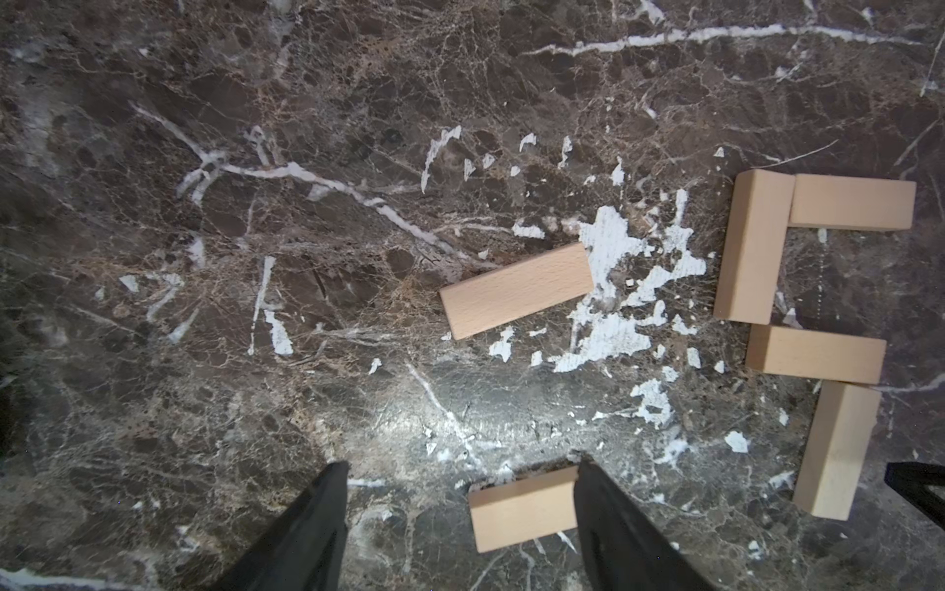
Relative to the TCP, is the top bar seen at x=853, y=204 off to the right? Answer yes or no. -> yes
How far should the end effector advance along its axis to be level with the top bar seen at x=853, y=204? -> 15.3 cm
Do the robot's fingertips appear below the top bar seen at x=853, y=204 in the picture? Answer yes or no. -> yes
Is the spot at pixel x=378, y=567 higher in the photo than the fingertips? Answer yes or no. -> no
